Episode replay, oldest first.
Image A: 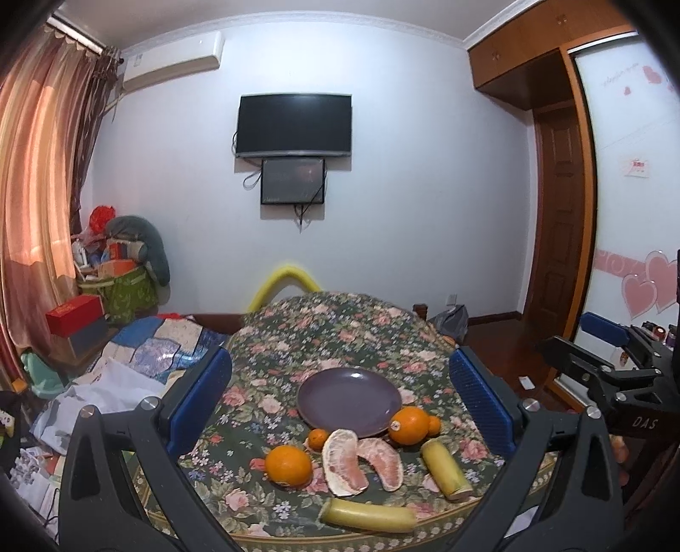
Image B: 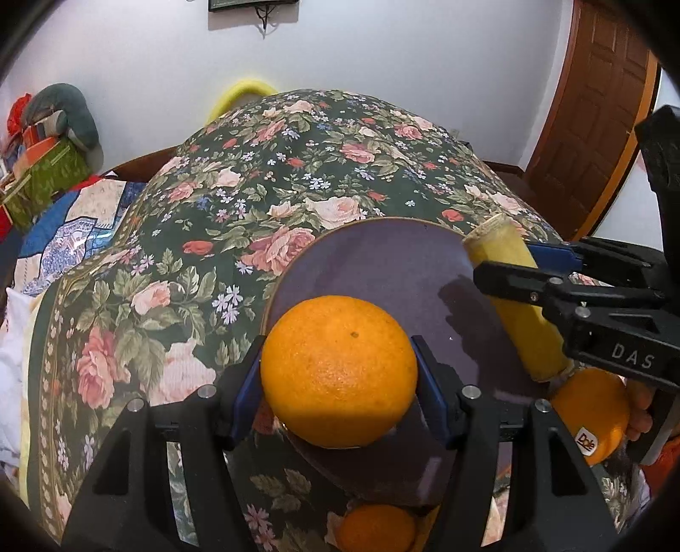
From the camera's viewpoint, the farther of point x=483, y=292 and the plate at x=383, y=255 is the plate at x=383, y=255.
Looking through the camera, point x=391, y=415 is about eight centimetres away.
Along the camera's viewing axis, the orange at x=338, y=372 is eight centimetres out.
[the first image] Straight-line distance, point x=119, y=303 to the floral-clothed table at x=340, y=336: one hundred thirty-seven centimetres.
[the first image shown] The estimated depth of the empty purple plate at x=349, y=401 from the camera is forty-five centimetres.
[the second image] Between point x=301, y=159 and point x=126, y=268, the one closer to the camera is point x=126, y=268.
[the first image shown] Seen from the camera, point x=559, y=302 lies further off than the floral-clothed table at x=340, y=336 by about eighty-six centimetres.
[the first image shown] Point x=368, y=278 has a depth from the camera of one hundred eighty-one centimetres.
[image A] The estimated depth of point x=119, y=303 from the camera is one hundred thirteen centimetres.
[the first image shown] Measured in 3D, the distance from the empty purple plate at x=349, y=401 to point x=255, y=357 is thirty-one centimetres.
